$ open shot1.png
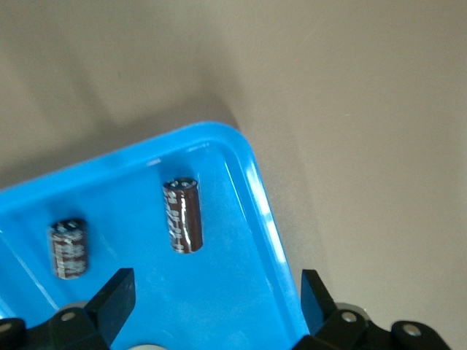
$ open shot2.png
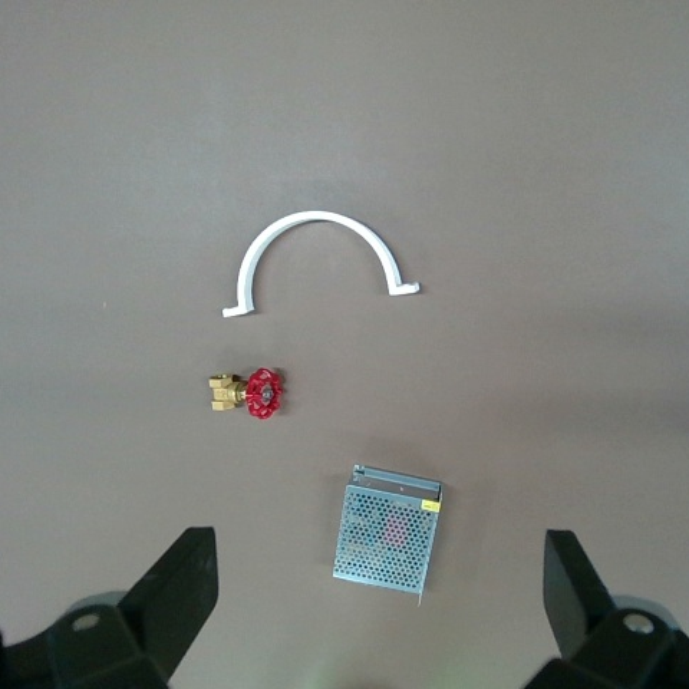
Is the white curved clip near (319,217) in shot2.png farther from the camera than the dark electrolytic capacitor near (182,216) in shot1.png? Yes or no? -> yes
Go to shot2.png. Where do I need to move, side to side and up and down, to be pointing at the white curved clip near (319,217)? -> 8.4 cm left, 15.9 cm up
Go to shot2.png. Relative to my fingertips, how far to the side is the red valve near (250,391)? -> 15.5 cm left
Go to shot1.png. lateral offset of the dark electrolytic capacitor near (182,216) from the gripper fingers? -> 3.4 cm left
